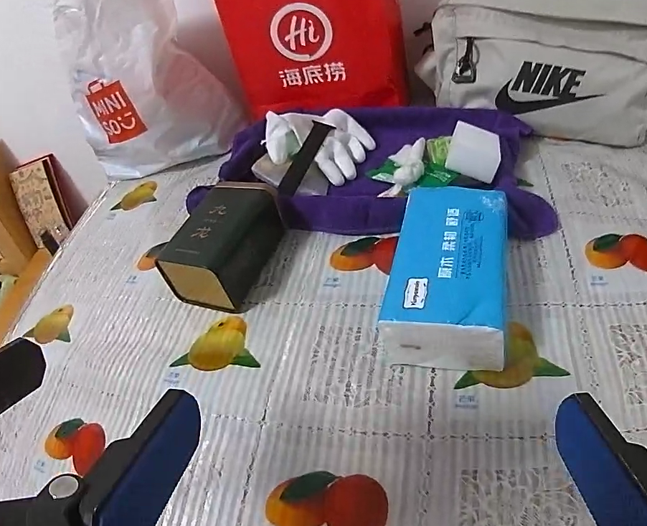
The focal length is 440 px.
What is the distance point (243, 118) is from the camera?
662 millimetres

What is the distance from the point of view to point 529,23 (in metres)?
0.456

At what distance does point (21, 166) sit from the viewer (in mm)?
882

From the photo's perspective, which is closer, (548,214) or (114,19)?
(548,214)

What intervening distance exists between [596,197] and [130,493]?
0.494 meters

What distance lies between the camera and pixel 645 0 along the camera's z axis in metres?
0.480

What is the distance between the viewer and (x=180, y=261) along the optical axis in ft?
1.268

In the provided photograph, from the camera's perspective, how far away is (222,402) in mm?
339

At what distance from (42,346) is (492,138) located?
0.564 metres

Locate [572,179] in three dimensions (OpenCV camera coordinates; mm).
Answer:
(282, -98, 441)

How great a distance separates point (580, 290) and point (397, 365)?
175mm

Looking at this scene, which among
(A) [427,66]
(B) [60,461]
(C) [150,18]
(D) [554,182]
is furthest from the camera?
(A) [427,66]

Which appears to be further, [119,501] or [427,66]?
[427,66]

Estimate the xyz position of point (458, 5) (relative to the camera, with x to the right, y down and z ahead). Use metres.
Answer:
(0.169, -0.344, 0.494)

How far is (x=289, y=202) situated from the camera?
18.00 inches

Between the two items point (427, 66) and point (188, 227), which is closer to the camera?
point (188, 227)

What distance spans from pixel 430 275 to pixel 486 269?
0.041m

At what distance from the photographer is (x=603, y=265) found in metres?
0.347

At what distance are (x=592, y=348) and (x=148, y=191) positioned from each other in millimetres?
605

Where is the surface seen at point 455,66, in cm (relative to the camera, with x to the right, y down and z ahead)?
(16.8, -26.1, 52.2)

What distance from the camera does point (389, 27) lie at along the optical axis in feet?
1.672

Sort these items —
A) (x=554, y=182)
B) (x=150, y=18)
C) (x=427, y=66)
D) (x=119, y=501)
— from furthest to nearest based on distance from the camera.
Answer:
1. (x=427, y=66)
2. (x=150, y=18)
3. (x=554, y=182)
4. (x=119, y=501)

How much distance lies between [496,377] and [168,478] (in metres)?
0.269
